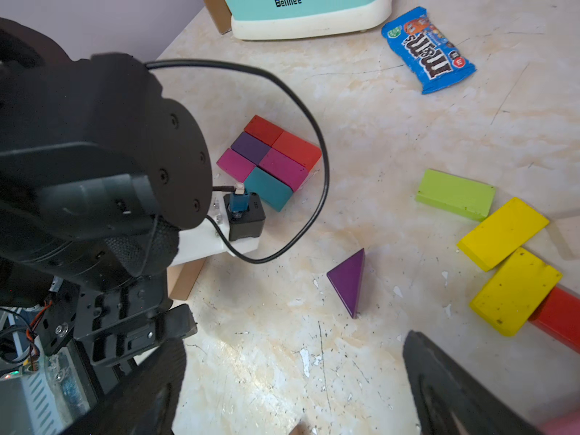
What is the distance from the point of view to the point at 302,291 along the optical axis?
0.847ft

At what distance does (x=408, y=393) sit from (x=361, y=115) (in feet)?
0.917

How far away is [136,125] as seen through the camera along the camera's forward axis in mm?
87

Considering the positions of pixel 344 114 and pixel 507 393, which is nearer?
pixel 507 393

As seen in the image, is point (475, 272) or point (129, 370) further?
point (129, 370)

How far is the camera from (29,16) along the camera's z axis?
0.437m

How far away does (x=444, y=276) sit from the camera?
221mm

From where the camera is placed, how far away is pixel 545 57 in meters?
0.261

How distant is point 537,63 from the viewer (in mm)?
261

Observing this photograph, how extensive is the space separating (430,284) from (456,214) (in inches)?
2.72

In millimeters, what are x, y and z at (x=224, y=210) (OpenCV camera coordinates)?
(-55, -6, 207)

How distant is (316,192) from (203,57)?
1.279 ft

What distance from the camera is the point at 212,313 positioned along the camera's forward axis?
28.1 centimetres

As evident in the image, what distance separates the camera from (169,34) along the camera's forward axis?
0.600 metres

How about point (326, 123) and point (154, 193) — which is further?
point (326, 123)

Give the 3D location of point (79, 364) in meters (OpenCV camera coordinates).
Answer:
(-0.261, 0.170, 0.312)

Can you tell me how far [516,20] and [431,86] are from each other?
13.8cm
